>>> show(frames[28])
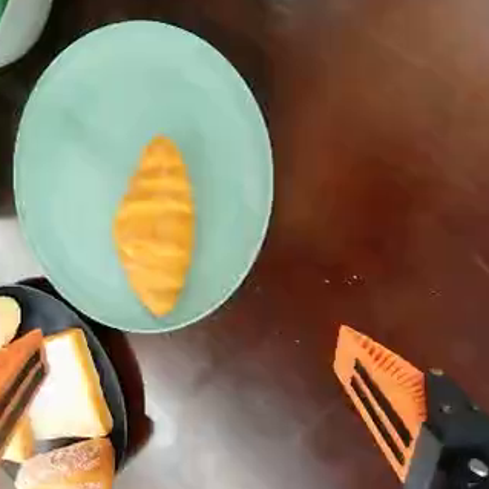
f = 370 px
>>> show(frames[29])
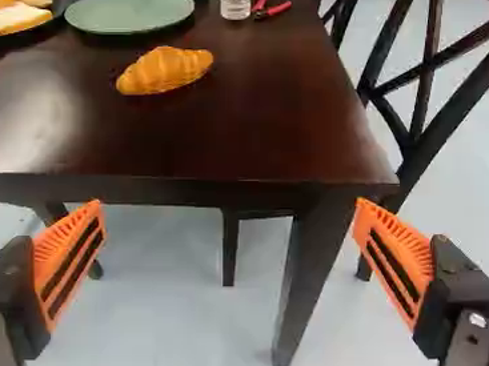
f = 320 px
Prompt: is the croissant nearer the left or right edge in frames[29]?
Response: left

